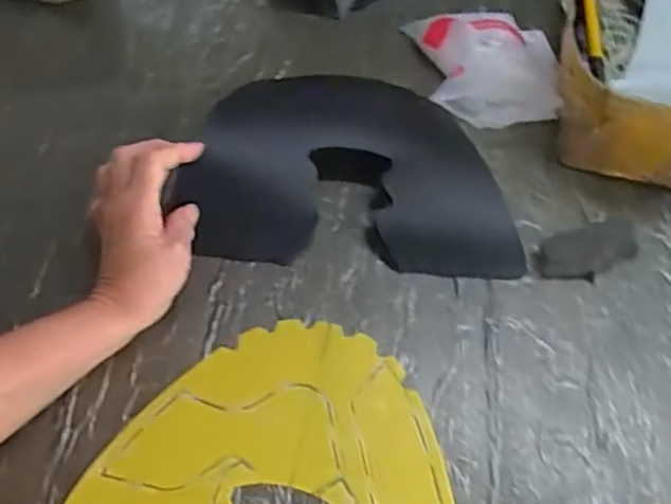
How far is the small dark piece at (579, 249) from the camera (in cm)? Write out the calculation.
Endpoints: (534, 267), (637, 239)
Actual size ≈ 8.4 cm
Size in pixels = √((637 − 534)² + (267 − 239)²) = 107 px
Focal length ≈ 660 px
Depth = focal length × actual size ÷ size in pixels = 660 × 8.4 ÷ 107 = 51.8 cm
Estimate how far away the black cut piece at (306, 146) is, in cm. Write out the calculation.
Endpoints: (161, 204), (518, 234)
Actual size ≈ 29.5 cm
Size in pixels = √((518 − 161)² + (234 − 204)²) = 358 px
Depth = focal length × actual size ÷ size in pixels = 660 × 29.5 ÷ 358 = 54.4 cm
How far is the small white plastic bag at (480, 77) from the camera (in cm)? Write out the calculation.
Endpoints: (402, 32), (543, 33)
Actual size ≈ 13.1 cm
Size in pixels = √((543 − 402)² + (33 − 32)²) = 141 px
Depth = focal length × actual size ÷ size in pixels = 660 × 13.1 ÷ 141 = 61.3 cm
